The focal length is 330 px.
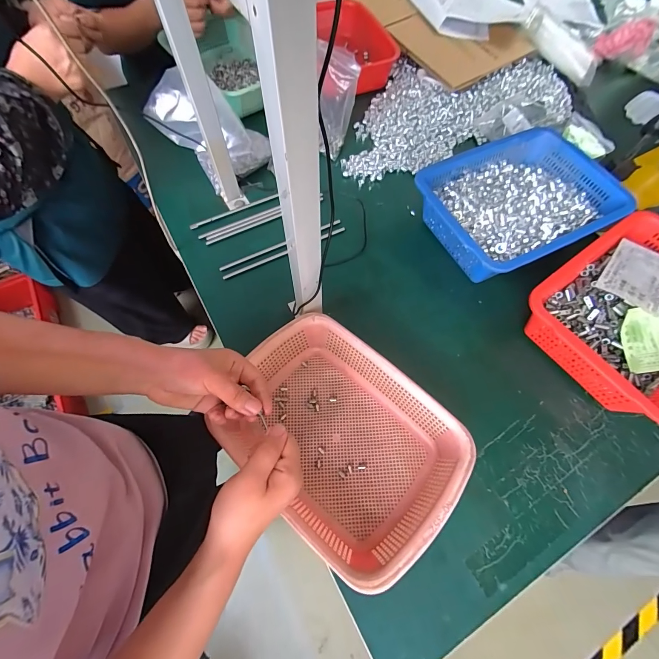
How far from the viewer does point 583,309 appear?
514 millimetres

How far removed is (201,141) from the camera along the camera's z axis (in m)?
0.664

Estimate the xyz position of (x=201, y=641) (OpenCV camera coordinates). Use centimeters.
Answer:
(-9.1, 22.2, 23.8)

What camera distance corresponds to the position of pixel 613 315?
1.663 feet

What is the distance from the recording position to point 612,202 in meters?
0.581

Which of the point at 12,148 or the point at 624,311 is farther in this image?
the point at 624,311

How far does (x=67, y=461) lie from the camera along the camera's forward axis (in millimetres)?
277

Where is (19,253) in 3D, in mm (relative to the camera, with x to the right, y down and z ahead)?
(-593, -145, 639)

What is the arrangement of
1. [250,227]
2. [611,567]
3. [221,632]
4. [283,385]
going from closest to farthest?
1. [283,385]
2. [250,227]
3. [611,567]
4. [221,632]

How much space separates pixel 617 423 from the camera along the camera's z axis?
498 millimetres

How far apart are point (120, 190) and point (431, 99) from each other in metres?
0.806

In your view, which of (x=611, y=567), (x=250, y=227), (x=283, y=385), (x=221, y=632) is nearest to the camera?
(x=283, y=385)

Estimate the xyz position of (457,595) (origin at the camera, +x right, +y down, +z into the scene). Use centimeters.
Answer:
(15.6, 32.2, 40.5)

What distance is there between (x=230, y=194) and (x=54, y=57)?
30.2cm

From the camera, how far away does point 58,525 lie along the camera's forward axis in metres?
0.246

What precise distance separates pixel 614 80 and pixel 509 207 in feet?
2.342

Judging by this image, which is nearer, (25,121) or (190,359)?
(190,359)

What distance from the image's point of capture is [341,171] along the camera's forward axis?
717mm

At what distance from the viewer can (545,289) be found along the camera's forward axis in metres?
0.485

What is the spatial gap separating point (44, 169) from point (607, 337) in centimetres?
89.9

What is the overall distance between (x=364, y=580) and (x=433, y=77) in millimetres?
1002

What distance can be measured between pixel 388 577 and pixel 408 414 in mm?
196

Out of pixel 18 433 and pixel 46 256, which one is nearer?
pixel 18 433
